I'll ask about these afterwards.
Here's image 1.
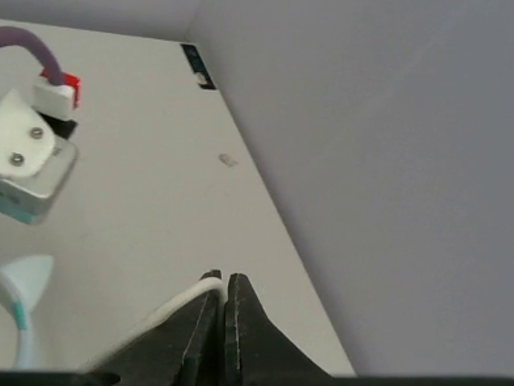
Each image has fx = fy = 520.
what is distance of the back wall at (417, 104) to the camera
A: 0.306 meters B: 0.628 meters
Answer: B
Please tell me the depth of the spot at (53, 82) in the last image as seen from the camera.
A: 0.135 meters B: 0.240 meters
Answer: B
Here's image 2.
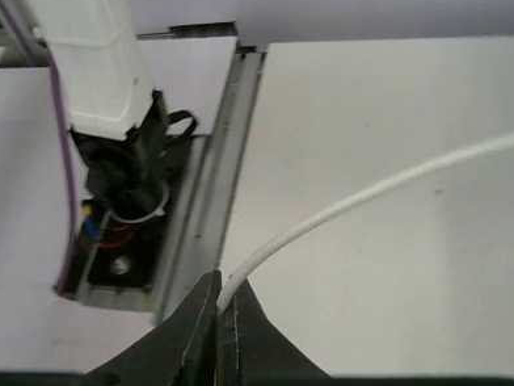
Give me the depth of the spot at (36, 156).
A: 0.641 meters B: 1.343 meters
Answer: A
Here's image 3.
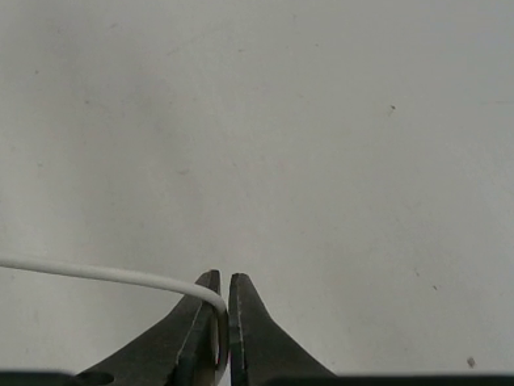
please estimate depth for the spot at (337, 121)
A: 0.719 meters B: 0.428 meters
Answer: B
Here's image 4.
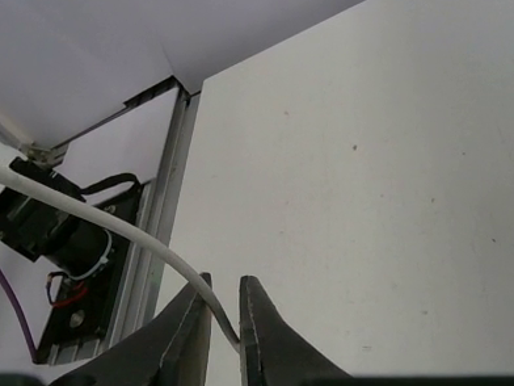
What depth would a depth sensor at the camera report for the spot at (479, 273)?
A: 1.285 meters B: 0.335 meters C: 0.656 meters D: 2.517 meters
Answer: B
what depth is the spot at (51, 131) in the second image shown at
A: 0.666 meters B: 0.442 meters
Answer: A
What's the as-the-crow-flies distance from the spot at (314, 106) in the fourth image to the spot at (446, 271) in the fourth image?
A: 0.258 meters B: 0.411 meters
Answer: A
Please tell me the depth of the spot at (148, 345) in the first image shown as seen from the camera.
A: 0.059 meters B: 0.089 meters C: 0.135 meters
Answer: B
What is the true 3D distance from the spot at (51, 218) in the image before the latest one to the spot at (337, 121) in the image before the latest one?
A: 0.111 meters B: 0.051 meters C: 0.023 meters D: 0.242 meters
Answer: D
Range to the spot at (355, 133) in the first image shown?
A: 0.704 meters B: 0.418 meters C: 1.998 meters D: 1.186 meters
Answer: A
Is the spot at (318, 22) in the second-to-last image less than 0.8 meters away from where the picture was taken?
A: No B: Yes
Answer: B
